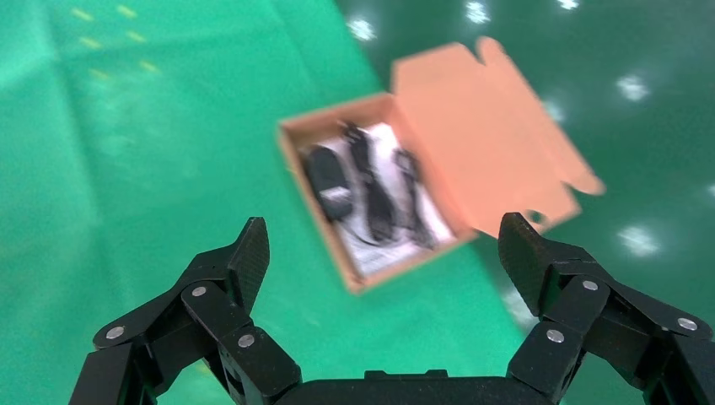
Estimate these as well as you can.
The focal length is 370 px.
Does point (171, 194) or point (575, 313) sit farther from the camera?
Point (171, 194).
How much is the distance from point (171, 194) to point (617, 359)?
Around 40.4 cm.
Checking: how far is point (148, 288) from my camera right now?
Around 36.1 cm.
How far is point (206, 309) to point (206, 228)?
Around 32.3 cm.
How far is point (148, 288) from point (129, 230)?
Around 6.3 cm.
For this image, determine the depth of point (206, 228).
Around 39.1 cm.
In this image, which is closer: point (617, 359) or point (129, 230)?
Point (617, 359).
